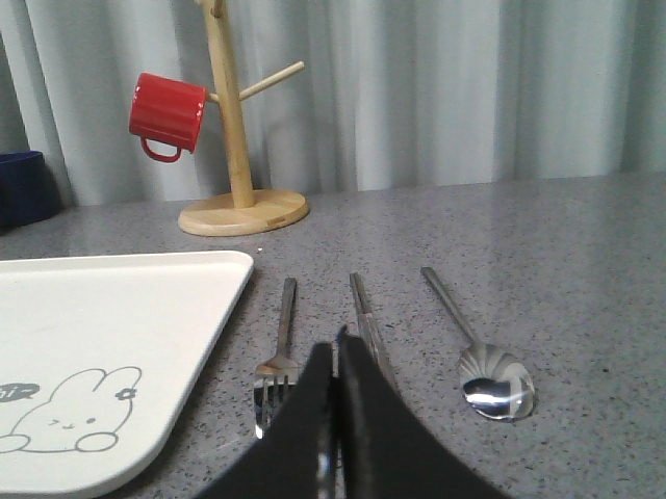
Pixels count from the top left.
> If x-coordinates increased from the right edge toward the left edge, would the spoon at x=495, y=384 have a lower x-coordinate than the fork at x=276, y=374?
yes
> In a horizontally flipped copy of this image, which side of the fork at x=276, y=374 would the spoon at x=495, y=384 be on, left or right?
left
